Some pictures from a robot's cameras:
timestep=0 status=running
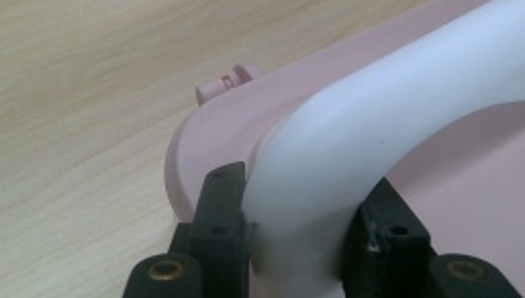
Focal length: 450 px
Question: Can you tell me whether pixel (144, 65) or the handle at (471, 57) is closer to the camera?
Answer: the handle at (471, 57)

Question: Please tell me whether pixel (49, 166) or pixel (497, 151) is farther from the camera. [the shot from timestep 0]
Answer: pixel (49, 166)

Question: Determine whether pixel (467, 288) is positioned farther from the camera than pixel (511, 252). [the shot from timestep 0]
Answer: no

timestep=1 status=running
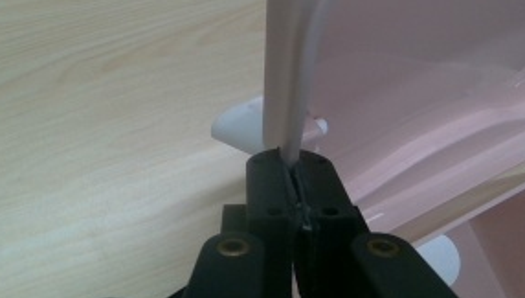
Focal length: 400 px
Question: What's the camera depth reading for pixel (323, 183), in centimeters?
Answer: 9.4 cm

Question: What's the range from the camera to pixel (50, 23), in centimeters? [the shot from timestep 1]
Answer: 31.2 cm

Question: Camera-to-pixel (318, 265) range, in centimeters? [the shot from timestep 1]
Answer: 8.1 cm

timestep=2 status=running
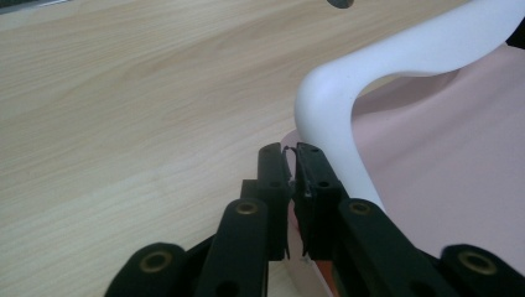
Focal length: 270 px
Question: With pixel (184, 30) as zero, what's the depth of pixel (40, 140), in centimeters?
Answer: -6.2 cm

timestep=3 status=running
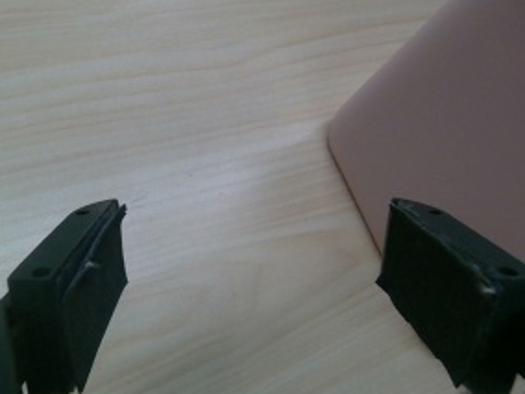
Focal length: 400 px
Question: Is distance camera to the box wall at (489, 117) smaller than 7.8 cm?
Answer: no

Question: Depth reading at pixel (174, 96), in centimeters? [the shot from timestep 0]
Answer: 29.3 cm

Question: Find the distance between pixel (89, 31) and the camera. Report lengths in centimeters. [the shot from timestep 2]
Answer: 30.6 cm

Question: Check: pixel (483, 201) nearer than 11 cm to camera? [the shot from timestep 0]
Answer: no

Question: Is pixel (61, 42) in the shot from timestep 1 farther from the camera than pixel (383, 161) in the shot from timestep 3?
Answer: yes

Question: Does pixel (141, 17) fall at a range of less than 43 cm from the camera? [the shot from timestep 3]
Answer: yes

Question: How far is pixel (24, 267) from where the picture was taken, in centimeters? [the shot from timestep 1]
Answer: 26.8 cm

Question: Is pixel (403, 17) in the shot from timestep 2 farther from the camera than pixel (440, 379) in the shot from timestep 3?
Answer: yes

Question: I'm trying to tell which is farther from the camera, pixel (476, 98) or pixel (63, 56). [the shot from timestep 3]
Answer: pixel (63, 56)

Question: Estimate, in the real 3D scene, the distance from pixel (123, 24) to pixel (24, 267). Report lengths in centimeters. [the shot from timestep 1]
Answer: 20.0 cm

